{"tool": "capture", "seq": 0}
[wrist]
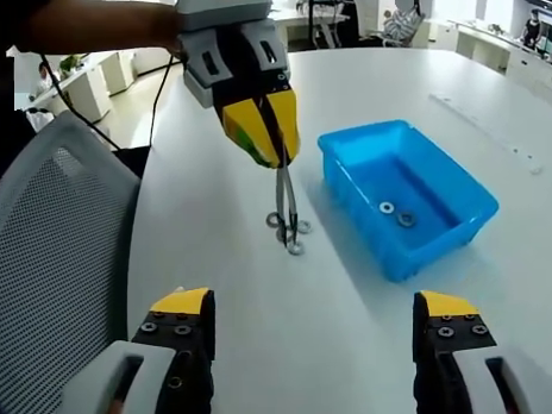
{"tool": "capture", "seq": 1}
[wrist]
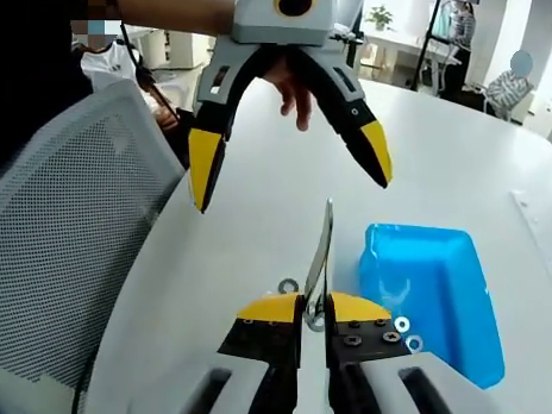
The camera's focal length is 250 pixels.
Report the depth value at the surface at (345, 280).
241 millimetres
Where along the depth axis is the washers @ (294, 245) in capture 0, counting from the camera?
233 millimetres
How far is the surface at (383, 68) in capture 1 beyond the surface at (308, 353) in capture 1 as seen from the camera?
2379 millimetres
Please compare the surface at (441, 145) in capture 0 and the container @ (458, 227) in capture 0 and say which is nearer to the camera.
the container @ (458, 227) in capture 0
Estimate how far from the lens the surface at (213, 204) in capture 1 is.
308 millimetres
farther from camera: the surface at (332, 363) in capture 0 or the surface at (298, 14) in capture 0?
the surface at (298, 14) in capture 0
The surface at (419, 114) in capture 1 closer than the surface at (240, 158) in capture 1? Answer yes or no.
no
